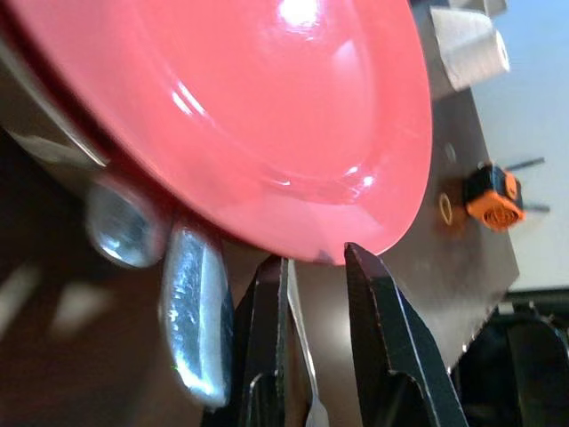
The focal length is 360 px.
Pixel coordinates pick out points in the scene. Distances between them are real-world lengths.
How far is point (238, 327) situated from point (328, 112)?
0.372 feet

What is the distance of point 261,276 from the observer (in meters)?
0.087

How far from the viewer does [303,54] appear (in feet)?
0.503

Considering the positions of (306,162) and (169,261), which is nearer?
(169,261)

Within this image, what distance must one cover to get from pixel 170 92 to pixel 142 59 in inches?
0.40

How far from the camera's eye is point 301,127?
144 millimetres

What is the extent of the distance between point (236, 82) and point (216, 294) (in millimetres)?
78

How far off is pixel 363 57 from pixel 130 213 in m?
0.160

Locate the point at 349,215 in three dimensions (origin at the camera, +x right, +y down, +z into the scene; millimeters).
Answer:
(25, 1, 146)

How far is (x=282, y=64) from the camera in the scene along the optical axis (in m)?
0.141

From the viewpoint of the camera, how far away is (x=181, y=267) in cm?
6.9

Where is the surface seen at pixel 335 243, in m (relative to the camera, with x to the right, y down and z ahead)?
(0.016, 0.010, 0.121)

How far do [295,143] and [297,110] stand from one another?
15 mm

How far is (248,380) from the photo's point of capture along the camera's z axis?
0.063m

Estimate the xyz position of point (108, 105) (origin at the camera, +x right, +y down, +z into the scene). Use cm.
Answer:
(-3.6, -2.2, 7.2)

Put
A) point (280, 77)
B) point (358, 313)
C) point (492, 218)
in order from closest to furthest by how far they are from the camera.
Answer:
1. point (358, 313)
2. point (280, 77)
3. point (492, 218)

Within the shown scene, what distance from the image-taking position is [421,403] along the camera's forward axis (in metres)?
0.061

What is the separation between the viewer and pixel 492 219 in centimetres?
48.7

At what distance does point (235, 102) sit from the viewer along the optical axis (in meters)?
0.119

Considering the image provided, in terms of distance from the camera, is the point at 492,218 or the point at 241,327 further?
the point at 492,218

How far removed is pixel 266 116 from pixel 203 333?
8.5cm

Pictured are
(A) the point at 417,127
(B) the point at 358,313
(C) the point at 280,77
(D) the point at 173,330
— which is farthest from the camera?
(A) the point at 417,127

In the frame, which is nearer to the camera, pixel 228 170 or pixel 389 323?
pixel 389 323
